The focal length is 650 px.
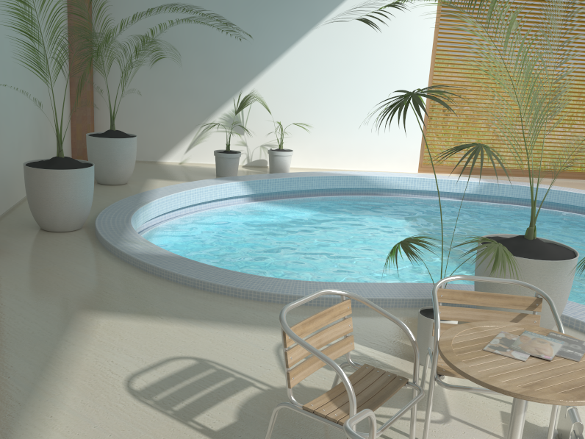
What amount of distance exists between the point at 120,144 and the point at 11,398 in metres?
5.56

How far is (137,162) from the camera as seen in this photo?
10.7 meters

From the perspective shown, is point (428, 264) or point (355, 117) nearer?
point (428, 264)

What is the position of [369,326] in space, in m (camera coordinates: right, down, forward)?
(0.54, 0.76, 4.59)

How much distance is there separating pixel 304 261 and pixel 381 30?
17.4 feet

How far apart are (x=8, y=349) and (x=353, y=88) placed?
797 cm

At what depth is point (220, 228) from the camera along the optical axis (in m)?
7.94

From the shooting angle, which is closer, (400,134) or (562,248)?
(562,248)

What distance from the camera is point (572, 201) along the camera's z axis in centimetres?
1010

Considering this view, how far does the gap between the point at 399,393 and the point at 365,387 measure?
779 millimetres

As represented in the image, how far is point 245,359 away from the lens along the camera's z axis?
13.0ft

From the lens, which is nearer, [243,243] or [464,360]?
[464,360]

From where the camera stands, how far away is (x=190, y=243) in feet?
23.8

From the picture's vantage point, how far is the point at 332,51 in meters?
10.6

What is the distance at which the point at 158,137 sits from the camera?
418 inches

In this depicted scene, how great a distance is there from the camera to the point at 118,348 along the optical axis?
3989mm

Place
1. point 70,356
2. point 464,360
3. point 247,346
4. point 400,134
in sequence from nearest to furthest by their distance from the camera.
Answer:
point 464,360
point 70,356
point 247,346
point 400,134

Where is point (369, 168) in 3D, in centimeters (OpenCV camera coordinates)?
(131, -86, 1116)

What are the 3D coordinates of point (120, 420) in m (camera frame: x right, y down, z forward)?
(-0.85, 1.00, 3.21)

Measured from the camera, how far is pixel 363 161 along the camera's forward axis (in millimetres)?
11111

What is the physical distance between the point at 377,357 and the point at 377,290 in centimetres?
106

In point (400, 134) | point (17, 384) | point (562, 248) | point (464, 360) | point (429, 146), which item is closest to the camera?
point (464, 360)

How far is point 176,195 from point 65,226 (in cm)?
199
